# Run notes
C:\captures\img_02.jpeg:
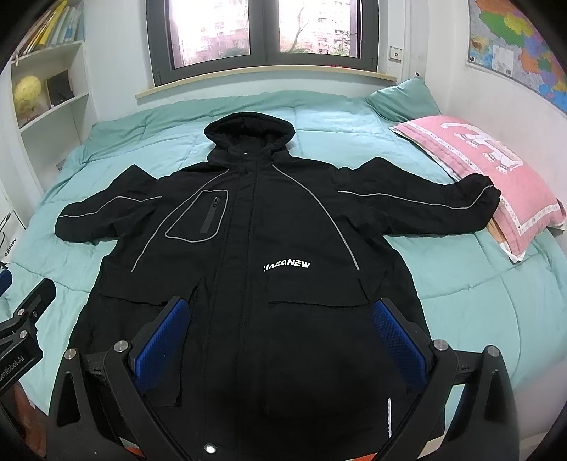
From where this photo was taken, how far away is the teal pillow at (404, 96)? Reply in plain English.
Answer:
From the viewpoint of this photo, the teal pillow at (404, 96) is 26.7 in away.
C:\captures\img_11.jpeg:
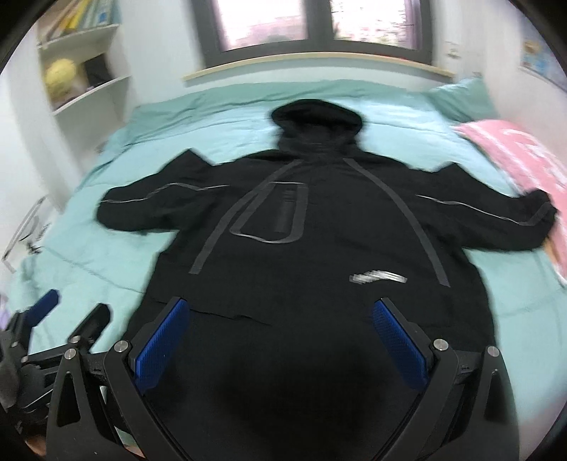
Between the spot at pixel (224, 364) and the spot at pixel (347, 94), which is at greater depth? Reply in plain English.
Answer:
Between the spot at pixel (224, 364) and the spot at pixel (347, 94), the greater distance from the camera belongs to the spot at pixel (347, 94).
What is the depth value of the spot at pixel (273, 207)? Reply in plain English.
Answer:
The distance between the lens and the spot at pixel (273, 207) is 14.9 in.
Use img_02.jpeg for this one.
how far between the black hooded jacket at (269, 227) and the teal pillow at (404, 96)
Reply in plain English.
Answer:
Going straight from the black hooded jacket at (269, 227) to the teal pillow at (404, 96) covers 33.8 in.
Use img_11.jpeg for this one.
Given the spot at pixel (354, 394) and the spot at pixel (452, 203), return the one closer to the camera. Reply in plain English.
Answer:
Out of the spot at pixel (354, 394) and the spot at pixel (452, 203), closest to the camera is the spot at pixel (354, 394).
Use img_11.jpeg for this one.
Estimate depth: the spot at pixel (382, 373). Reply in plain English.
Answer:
The spot at pixel (382, 373) lies at roughly 7.0 in from the camera.
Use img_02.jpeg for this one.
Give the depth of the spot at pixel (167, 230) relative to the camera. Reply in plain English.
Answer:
Seen from the camera, the spot at pixel (167, 230) lies at a depth of 14.6 in.
